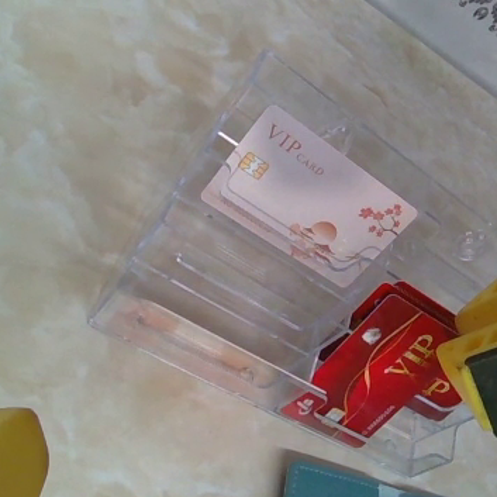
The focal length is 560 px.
- Would the hand remain short of the white VIP card at column 286, row 185 following a 40 cm forward move along its axis? Reply YES or NO.
= NO
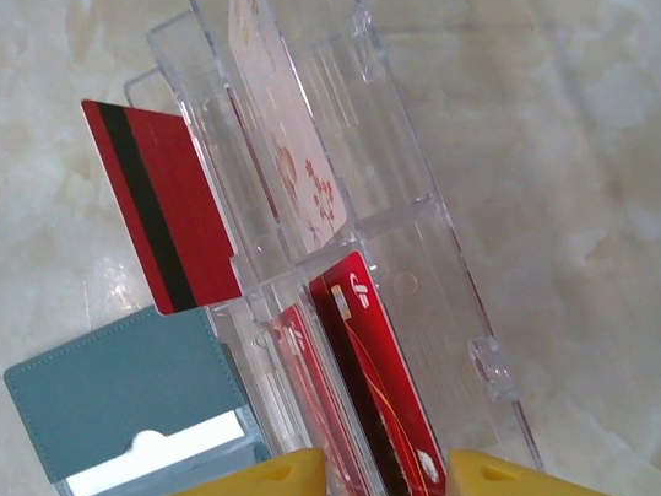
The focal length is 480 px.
- Would the hand remain short of the card at column 350, row 307 following a 3 cm forward move along its axis? Reply YES or NO.
= YES
